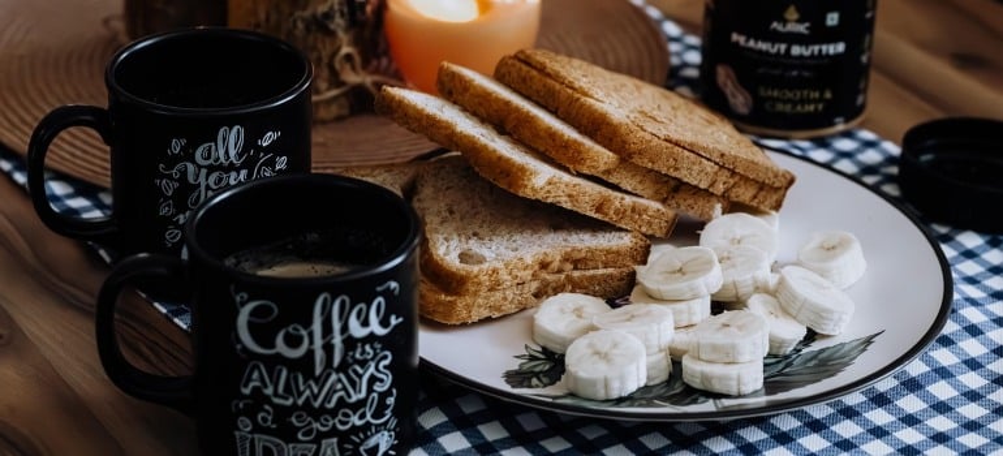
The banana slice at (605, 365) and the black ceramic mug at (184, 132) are 175 millimetres apart.
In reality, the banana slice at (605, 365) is 30 millimetres wide.
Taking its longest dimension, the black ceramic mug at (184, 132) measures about 116 millimetres.
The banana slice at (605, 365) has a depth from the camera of 713 millimetres.
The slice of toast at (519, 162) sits 789 millimetres from the camera.
